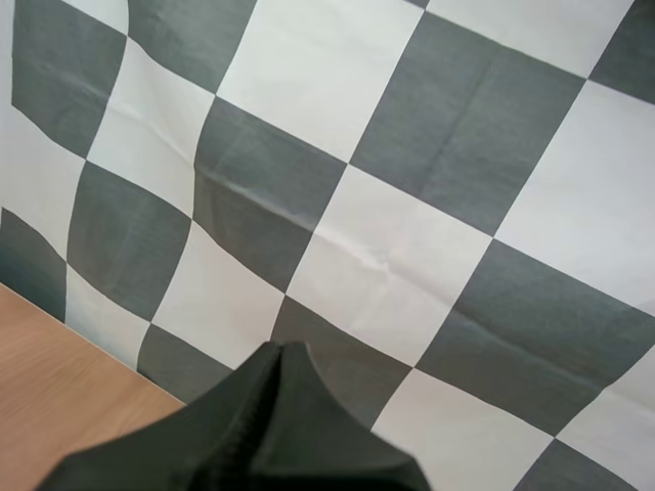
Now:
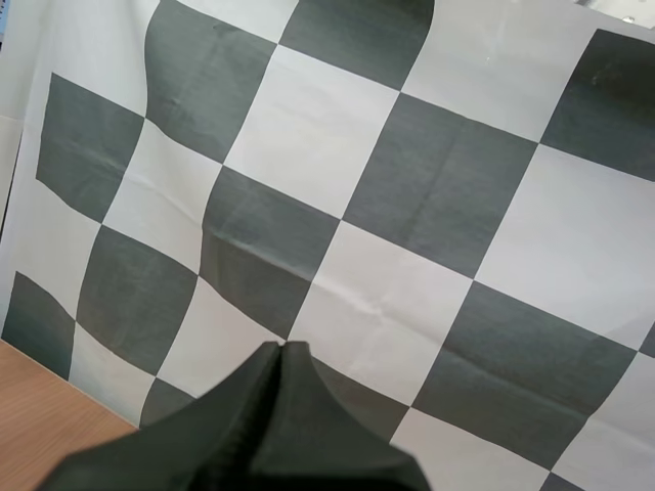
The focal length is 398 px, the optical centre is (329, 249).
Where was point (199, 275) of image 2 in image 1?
[192, 219]
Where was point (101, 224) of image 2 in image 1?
[86, 160]
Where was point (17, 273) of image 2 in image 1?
[4, 209]
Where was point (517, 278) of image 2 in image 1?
[543, 238]
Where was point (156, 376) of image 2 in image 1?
[151, 322]
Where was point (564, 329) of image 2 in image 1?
[590, 297]
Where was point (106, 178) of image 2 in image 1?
[88, 107]
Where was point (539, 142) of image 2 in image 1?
[588, 78]
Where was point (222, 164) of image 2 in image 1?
[215, 94]
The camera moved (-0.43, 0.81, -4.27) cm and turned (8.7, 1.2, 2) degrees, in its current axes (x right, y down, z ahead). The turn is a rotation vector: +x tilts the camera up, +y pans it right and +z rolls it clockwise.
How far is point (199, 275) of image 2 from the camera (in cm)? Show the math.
In image 1: (192, 219)
Lens distortion: small
Without the rotation = (192, 219) rotated by (-8.7, -1.2, -2) degrees = (183, 285)
Parallax in x = 183 - 199 = -16 px
Pixels from centre = 183 - 329 = -146 px
Depth = (focal length * move right - pixels from centre * move ahead) / parallax = (398 * (-0.43) - (-146) * (-4.27)) / (-16) = (-171.14 - 623.42) / (-16) = -794.56 / (-16) = 49.7 cm
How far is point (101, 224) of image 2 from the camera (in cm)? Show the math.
In image 1: (86, 160)
Lens distortion: small
Without the rotation = (86, 160) rotated by (-8.7, -1.2, -2) degrees = (78, 230)
Parallax in x = 78 - 101 = -23 px
Pixels from centre = 78 - 329 = -251 px
Depth = (focal length * move right - pixels from centre * move ahead) / parallax = (398 * (-0.43) - (-251) * (-4.27)) / (-23) = (-171.14 - 1071.77) / (-23) = -1242.91 / (-23) = 54.0 cm
